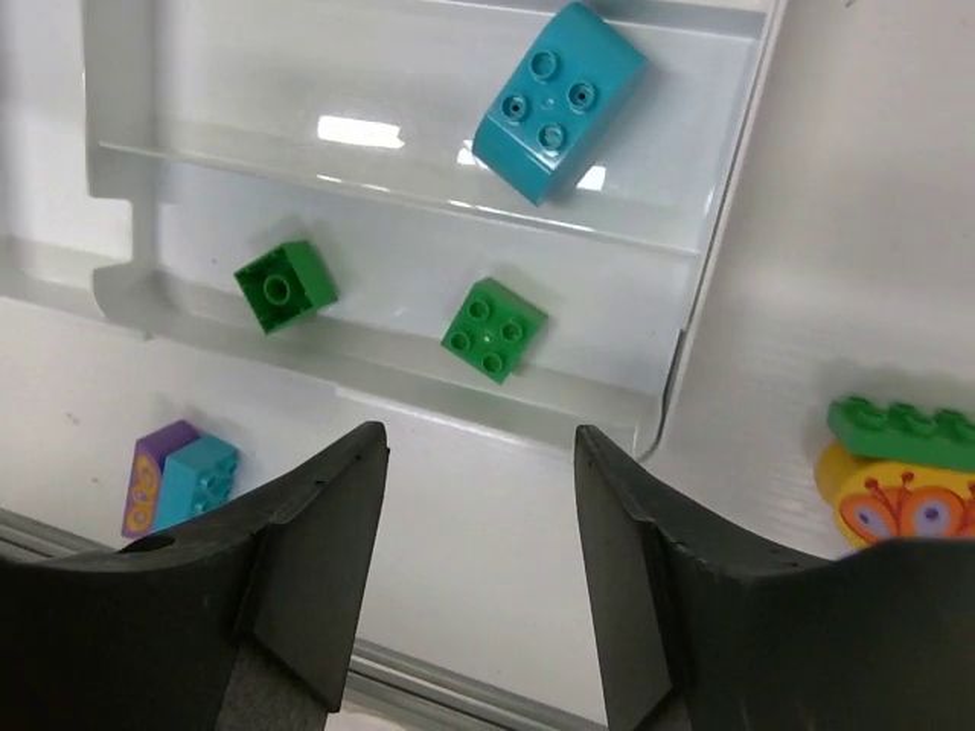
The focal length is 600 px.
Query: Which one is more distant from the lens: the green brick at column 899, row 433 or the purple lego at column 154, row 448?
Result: It's the purple lego.
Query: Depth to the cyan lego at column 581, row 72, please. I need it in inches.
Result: It's about 7.7 inches away.
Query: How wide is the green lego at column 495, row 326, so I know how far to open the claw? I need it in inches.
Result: It's about 1.2 inches across.
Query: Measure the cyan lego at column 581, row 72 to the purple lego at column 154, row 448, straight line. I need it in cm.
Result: Approximately 27.4 centimeters.
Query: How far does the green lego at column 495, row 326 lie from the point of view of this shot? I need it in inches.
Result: The green lego at column 495, row 326 sits about 9.7 inches away.
